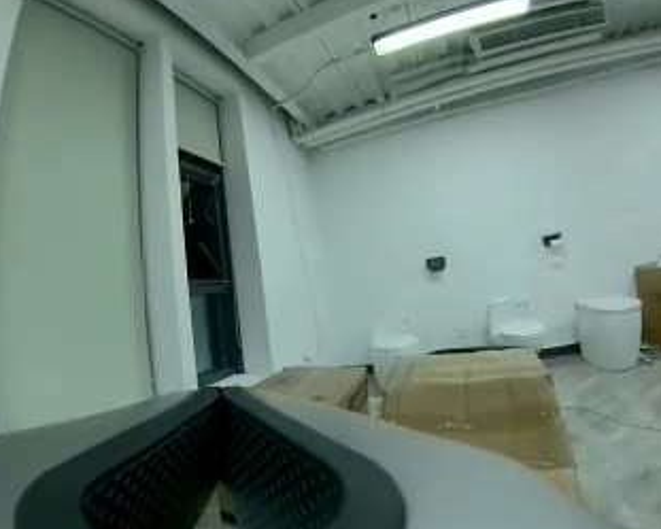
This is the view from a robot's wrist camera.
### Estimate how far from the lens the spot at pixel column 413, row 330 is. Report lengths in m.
2.811

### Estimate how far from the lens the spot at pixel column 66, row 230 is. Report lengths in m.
0.964

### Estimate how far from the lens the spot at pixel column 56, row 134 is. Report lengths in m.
0.923

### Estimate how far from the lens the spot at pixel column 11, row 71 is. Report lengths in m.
0.709

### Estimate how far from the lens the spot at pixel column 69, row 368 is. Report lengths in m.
0.912

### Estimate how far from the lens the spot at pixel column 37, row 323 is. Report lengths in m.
0.817

